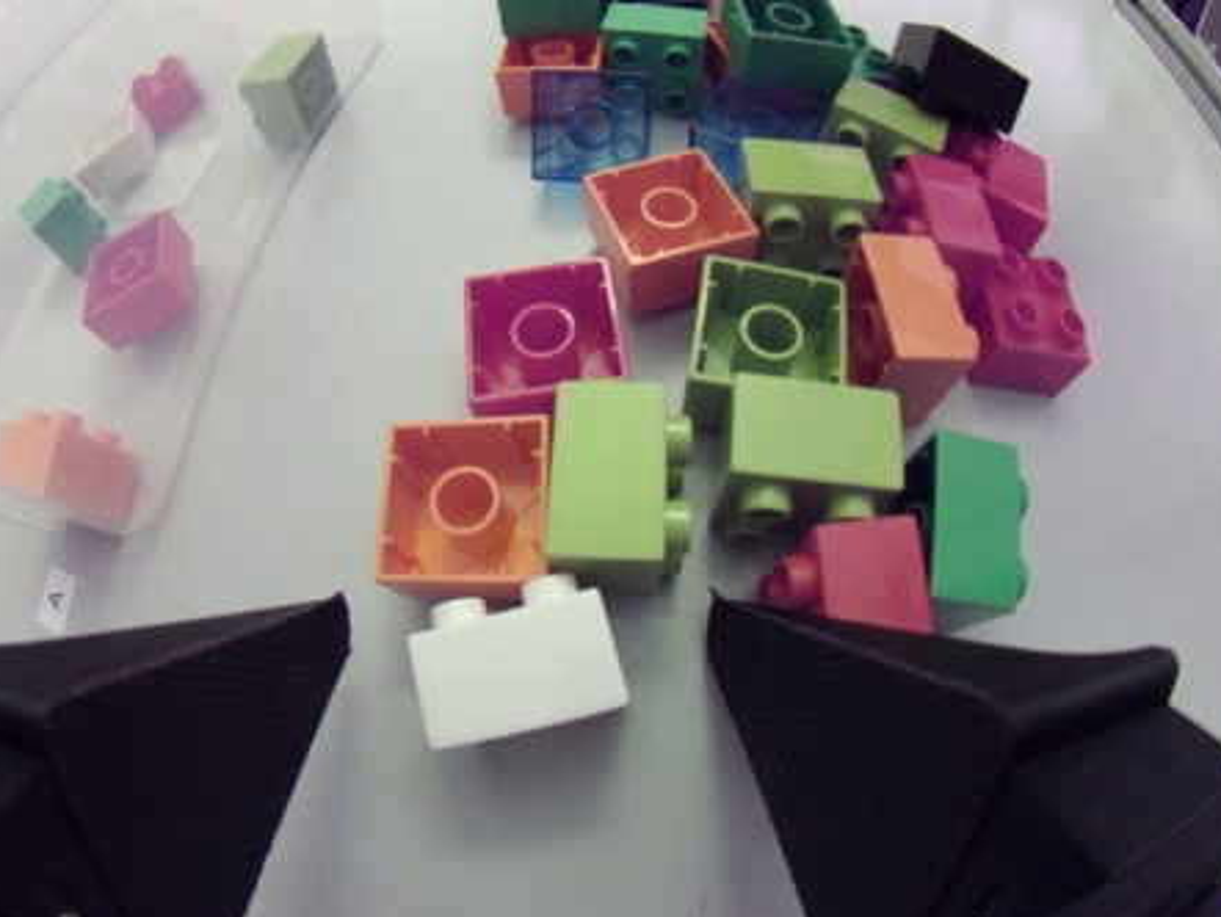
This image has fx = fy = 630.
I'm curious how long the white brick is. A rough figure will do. ~0.03 m
